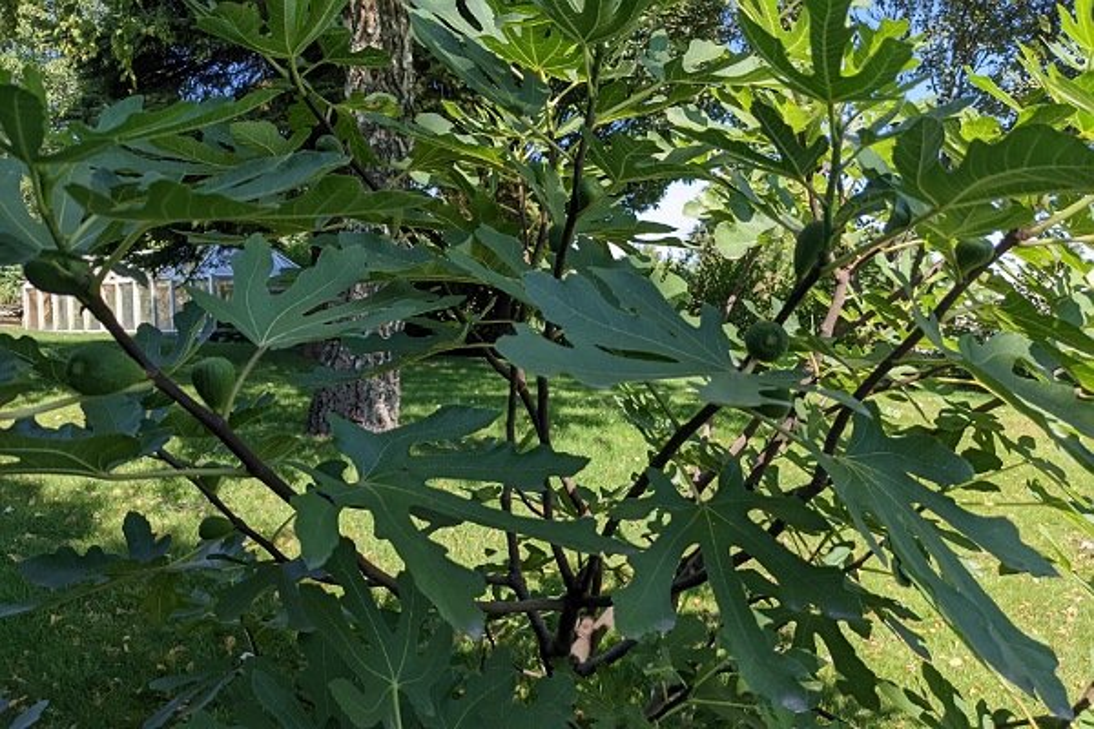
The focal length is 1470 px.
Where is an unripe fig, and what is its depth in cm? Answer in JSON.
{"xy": [101, 370], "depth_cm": 78.5}
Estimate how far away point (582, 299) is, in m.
0.800
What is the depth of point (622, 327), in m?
0.792
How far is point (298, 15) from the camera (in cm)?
99.2
